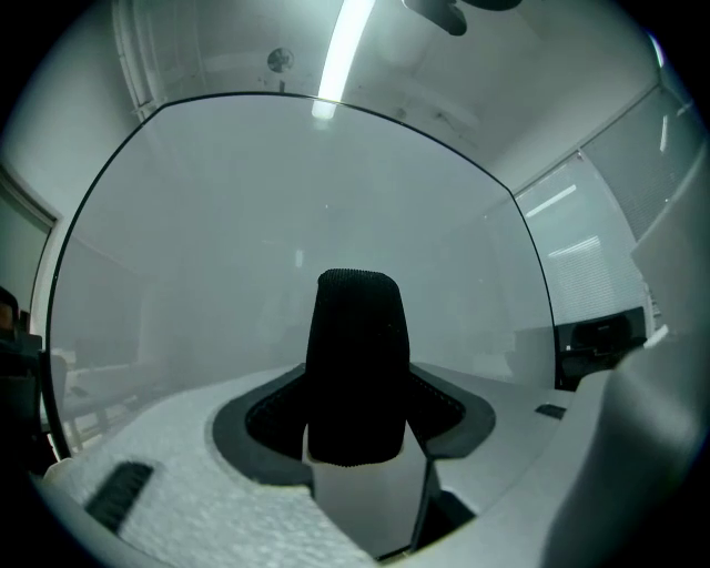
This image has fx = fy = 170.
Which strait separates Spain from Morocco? The Strait of Gibraltar separates Spain from Morocco.
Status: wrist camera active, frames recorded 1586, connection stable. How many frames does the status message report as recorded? 1586 frames
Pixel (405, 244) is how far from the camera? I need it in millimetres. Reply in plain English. The camera is 190 mm from pixel (405, 244).
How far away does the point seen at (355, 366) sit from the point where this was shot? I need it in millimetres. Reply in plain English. About 93 mm.
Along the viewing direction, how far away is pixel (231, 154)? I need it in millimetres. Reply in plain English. It's 147 mm away.
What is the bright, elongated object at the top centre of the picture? A ceiling light
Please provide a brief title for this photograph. Wide-Angle Gripper View of an Indoor Room
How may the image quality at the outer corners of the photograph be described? The corners are darkened by the vignetting of a wide-angle lens.
